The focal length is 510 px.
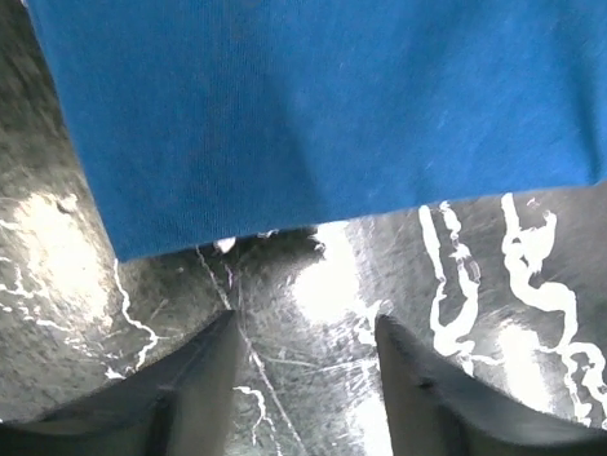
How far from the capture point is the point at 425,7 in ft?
0.458

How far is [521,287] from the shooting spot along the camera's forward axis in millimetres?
203

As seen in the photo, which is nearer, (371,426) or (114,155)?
(114,155)

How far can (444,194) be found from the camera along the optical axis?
0.525 ft

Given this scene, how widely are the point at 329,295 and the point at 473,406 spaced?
0.106 metres

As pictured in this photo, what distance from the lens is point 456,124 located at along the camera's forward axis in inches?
5.92

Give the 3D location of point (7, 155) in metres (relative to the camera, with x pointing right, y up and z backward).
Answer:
(-0.085, 0.020, -0.146)

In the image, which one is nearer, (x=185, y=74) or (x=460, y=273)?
(x=185, y=74)

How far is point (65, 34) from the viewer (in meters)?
0.125

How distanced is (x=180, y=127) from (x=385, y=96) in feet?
0.188

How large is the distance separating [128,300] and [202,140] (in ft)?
0.208

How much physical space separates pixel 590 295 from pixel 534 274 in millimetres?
34

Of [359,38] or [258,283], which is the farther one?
[258,283]

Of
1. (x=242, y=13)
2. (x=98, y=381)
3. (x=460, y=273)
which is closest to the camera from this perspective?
(x=242, y=13)

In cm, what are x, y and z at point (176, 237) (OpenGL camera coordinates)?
(-3.6, -0.3, -14.5)

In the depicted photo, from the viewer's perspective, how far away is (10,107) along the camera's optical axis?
143mm

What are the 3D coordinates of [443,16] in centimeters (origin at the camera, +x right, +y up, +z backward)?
(3.8, 5.8, -14.1)

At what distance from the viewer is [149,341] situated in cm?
17.1

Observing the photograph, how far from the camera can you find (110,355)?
0.557 ft

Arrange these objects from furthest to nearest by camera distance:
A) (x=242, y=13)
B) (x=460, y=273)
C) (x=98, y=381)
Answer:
(x=460, y=273), (x=98, y=381), (x=242, y=13)

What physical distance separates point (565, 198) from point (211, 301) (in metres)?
0.142

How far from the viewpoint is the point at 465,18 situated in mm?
142
